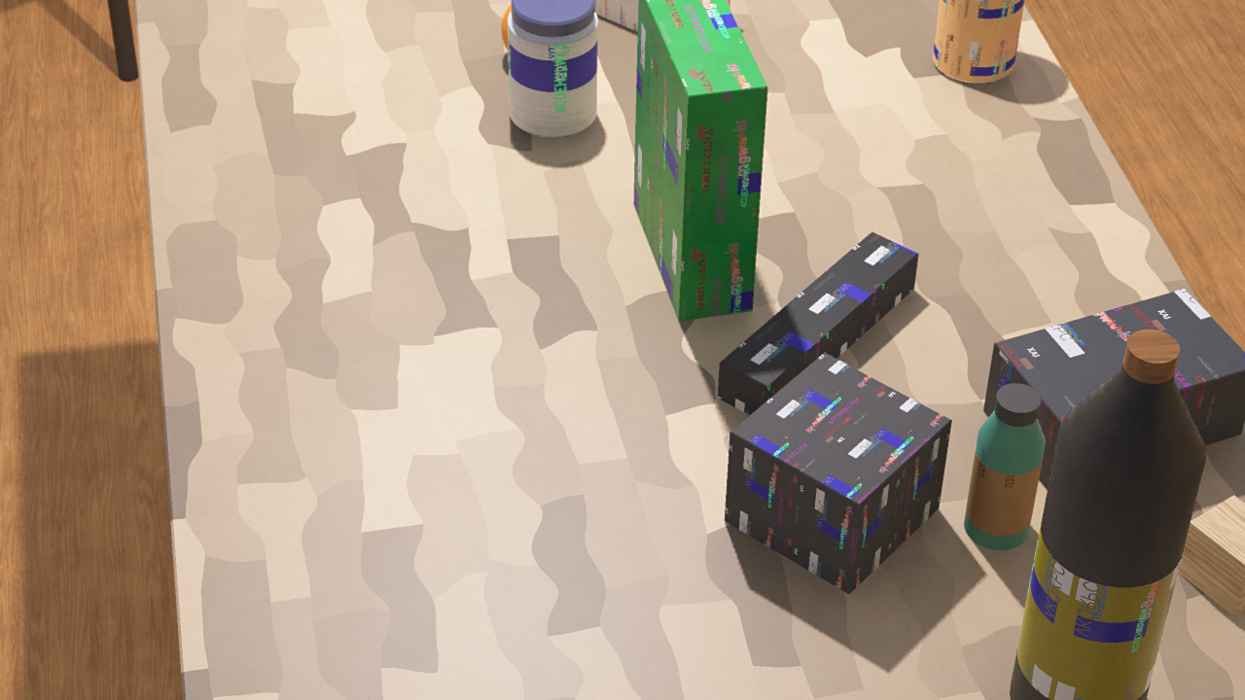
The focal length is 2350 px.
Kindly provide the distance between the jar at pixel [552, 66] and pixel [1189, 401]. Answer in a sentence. A straight line from the jar at pixel [552, 66] to pixel [1189, 401] would be 0.61 m long.
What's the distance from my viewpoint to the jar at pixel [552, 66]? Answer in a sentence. From the viewpoint of this photo, the jar at pixel [552, 66] is 1.97 m away.
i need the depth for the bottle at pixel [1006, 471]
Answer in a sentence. Relative to the camera, the bottle at pixel [1006, 471] sits at a depth of 1.61 m.
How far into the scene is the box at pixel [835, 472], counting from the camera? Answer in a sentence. The depth of the box at pixel [835, 472] is 1.59 m.
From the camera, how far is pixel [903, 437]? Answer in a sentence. The range from the camera to pixel [903, 437] is 1.62 m.
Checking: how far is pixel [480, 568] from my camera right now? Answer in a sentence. The camera depth at pixel [480, 568] is 1.64 m.
